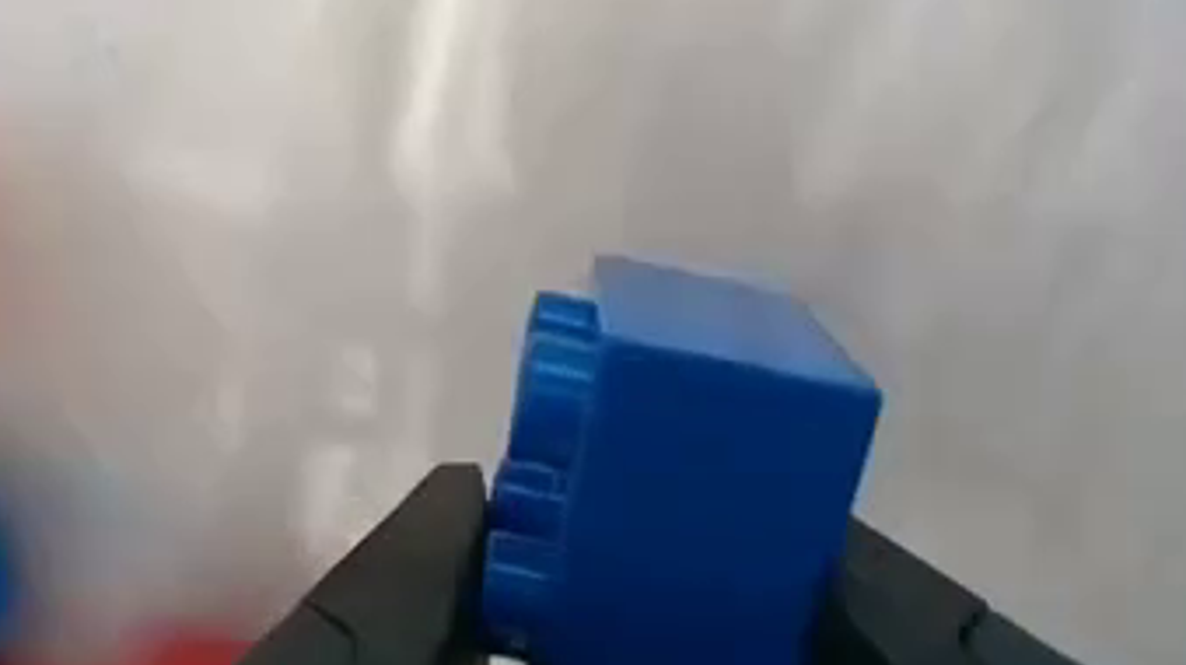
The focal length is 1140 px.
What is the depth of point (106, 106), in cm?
14.2
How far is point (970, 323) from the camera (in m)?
0.132
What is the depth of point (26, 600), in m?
0.152
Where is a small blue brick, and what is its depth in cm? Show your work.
Pixel: (683, 530)
Edges: (496, 482), (838, 557)
Size in pixels = √((838 − 496)² + (557 − 482)²) = 350 px
Actual size ≈ 2.4 cm
Distance = focal length × actual size / size in pixels = 1140 × 2.4 / 350 = 7.8 cm
